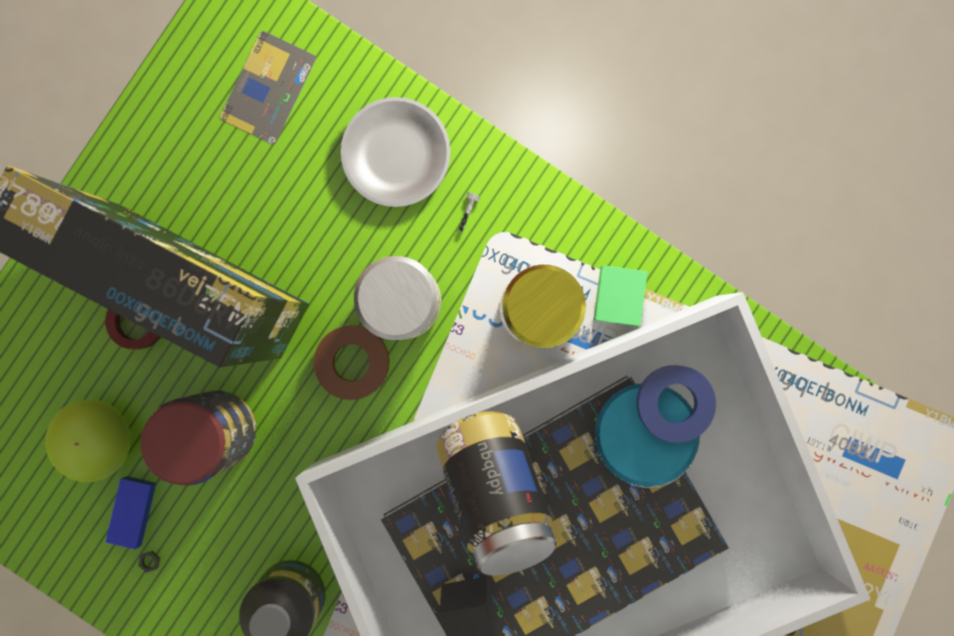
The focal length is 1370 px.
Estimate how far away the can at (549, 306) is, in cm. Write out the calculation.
Real size: about 6.7 cm
Edges: (500, 306), (585, 306)
Size in pixels = 585 - 500 = 85 px
Distance from the camera = focal length * real size / size in pixels = 1370 * 6.7 / 85 = 108.0 cm
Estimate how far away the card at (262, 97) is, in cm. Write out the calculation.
Real size: about 8.6 cm
Edges: (246, 131), (289, 43)
Size in pixels = sqrt((289 - 246)^2 + (131 - 43)^2) = 98 px
Distance from the camera = focal length * real size / size in pixels = 1370 * 8.6 / 98 = 120.2 cm
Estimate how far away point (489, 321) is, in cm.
119.2
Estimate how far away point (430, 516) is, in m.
1.153
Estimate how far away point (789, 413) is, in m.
1.071
